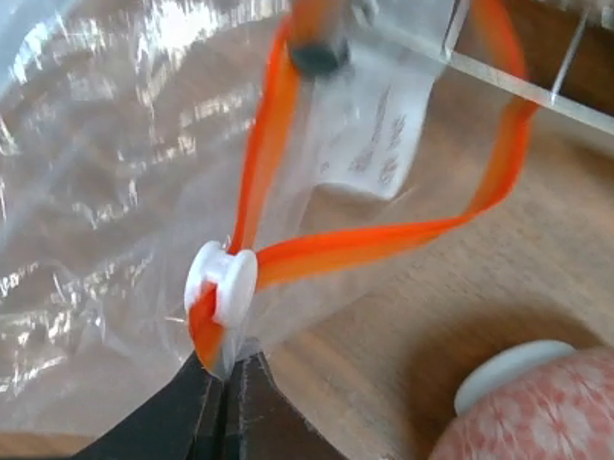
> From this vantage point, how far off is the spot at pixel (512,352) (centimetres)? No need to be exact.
Approx. 20 cm
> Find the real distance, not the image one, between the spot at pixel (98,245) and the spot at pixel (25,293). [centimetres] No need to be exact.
Approx. 4 cm
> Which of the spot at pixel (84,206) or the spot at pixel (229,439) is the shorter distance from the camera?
The spot at pixel (229,439)
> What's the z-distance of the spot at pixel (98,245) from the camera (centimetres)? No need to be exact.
Approx. 25 cm
